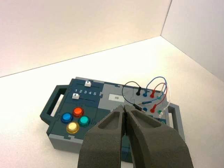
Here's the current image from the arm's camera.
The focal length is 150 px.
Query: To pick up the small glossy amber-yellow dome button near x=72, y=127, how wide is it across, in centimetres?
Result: about 3.1 centimetres
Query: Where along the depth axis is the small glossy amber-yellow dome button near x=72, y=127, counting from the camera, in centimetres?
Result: about 38.2 centimetres
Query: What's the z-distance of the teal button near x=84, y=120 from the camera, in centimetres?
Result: about 39.9 centimetres
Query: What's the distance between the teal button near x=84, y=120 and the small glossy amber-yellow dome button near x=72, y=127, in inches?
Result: about 1.4 inches
